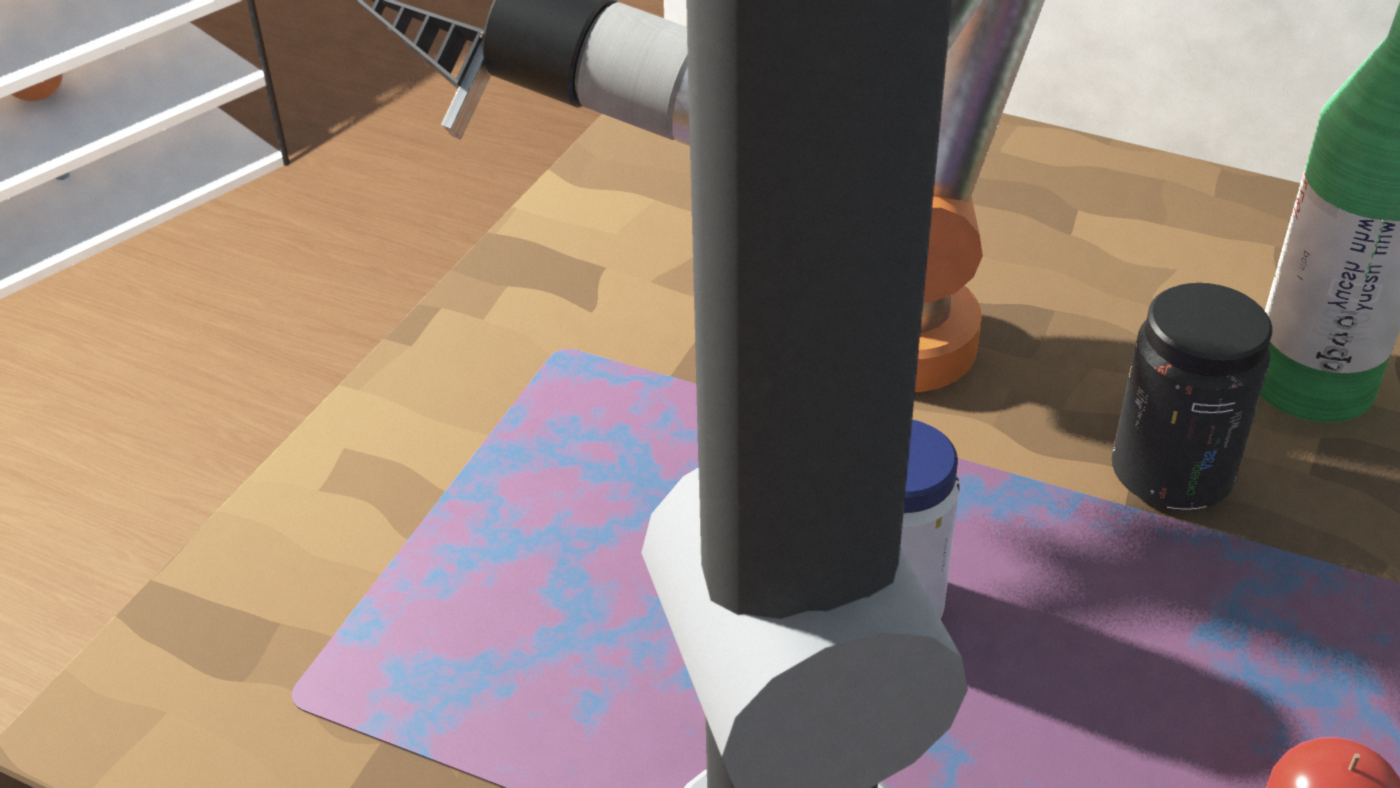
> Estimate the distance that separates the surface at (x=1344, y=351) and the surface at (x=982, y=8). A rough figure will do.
About 30 cm.
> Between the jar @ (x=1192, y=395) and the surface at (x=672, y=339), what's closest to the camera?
The jar @ (x=1192, y=395).
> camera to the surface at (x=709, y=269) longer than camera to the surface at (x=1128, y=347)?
No.
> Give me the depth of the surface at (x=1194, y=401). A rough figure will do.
About 87 cm.
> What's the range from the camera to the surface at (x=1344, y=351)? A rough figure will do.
About 95 cm.
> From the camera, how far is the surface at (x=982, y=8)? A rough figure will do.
About 86 cm.
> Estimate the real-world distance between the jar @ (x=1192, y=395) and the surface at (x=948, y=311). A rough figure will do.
About 18 cm.
